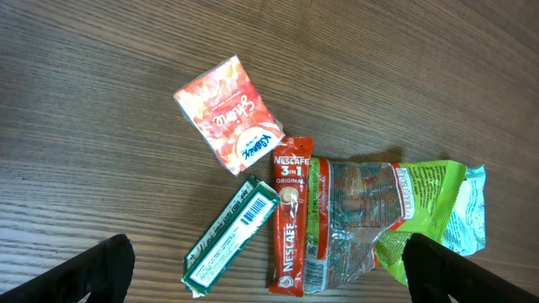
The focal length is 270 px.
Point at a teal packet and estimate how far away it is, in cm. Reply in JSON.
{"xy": [249, 209], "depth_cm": 20.9}
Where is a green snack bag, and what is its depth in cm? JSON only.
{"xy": [429, 180], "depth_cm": 25.8}
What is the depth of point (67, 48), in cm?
18.0
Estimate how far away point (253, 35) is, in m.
0.218
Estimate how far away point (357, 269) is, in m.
0.265
